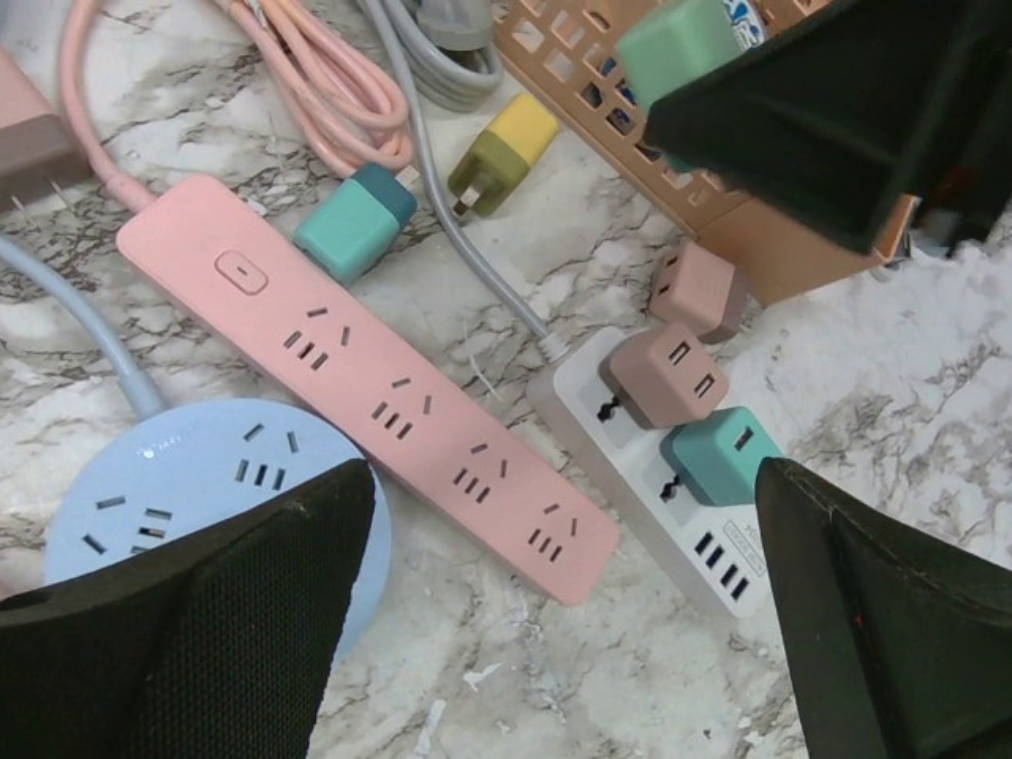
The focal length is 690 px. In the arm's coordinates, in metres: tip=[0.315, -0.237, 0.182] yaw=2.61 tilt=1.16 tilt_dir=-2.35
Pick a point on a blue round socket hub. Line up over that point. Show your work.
Blue round socket hub: pixel (212, 457)
Where the gripper would land: (384, 506)
Error right in the picture ≈ -0.066 m
Error up in the picture ≈ 0.014 m
Picture right, in the arm's axes = (cos(yaw), sin(yaw)) = (cos(2.61), sin(2.61)) = (-0.862, 0.507)
Picture up, in the arm's axes = (-sin(yaw), cos(yaw)) = (-0.507, -0.862)
Move = error right × picture right + error up × picture up = -0.066 × (-0.862, 0.507) + 0.014 × (-0.507, -0.862) = (0.050, -0.046) m
Target = tip + move = (0.315, -0.237) + (0.050, -0.046) = (0.365, -0.283) m
Distance to move = √(0.050² + (-0.046)²) = 0.068 m
Already lined up (within 0.02 m)? 0.068 ≥ 0.02, so no
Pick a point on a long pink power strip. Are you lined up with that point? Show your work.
Long pink power strip: pixel (203, 245)
Where the gripper would land: (384, 506)
Error right in the picture ≈ -0.078 m
Error up in the picture ≈ 0.091 m
Picture right, in the arm's axes = (cos(yaw), sin(yaw)) = (cos(2.61), sin(2.61)) = (-0.862, 0.507)
Picture up, in the arm's axes = (-sin(yaw), cos(yaw)) = (-0.507, -0.862)
Move = error right × picture right + error up × picture up = -0.078 × (-0.862, 0.507) + 0.091 × (-0.507, -0.862) = (0.021, -0.118) m
Target = tip + move = (0.315, -0.237) + (0.021, -0.118) = (0.336, -0.355) m
Distance to move = √(0.021² + (-0.118)²) = 0.120 m
Lined up (within 0.02 m)? 0.120 ≥ 0.02, so no
